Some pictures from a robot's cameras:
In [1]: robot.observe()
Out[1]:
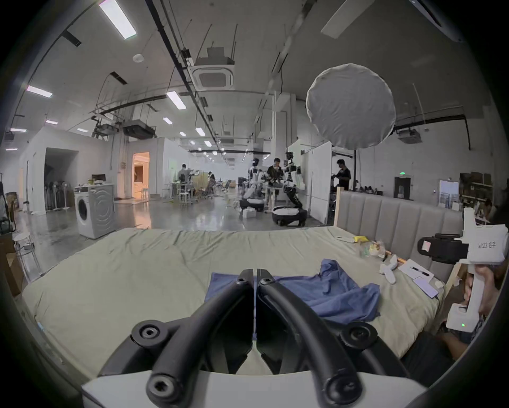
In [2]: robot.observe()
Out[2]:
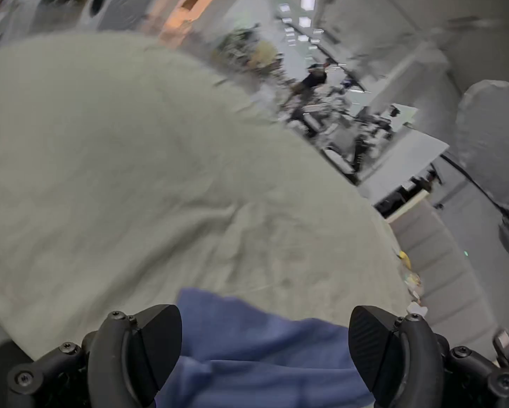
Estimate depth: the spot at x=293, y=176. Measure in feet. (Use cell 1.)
9.4

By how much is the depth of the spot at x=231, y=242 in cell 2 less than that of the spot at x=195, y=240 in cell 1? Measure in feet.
2.1

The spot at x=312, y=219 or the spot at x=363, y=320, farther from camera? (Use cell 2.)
spot at x=312, y=219

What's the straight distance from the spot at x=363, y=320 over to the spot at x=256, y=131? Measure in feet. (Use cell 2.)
2.2

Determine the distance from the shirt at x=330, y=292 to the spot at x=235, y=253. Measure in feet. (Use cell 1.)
1.7

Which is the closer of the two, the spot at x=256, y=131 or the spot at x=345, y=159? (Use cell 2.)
spot at x=256, y=131

